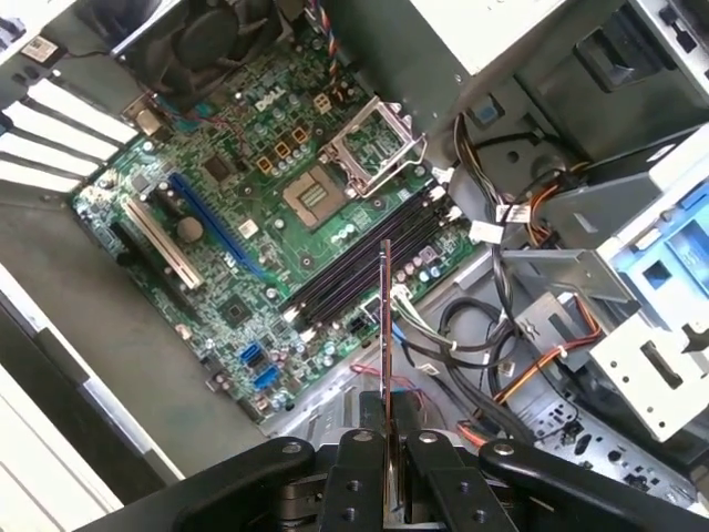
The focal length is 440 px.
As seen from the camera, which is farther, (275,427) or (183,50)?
(275,427)

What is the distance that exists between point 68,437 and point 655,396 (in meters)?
0.288

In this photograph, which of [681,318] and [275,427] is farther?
[275,427]

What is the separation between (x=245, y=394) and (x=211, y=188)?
0.171 meters

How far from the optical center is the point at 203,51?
262 millimetres

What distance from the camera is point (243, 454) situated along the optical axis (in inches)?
4.11

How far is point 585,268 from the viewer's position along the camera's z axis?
242mm

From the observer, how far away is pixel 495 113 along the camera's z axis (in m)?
0.365

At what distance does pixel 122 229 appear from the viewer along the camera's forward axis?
13.68 inches

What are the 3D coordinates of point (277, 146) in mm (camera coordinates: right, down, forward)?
(-62, -99, 349)

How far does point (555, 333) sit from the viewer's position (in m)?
0.320

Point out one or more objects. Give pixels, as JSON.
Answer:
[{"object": "ram", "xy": [387, 331]}]

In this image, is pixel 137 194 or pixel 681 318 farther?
pixel 137 194

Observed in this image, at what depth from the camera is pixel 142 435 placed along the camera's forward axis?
0.691 feet

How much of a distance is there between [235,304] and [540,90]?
11.89 inches

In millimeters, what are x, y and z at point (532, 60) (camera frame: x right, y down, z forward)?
(137, -162, 335)

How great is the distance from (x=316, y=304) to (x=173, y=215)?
13.6cm

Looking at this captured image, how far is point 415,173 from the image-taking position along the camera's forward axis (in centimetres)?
35.6
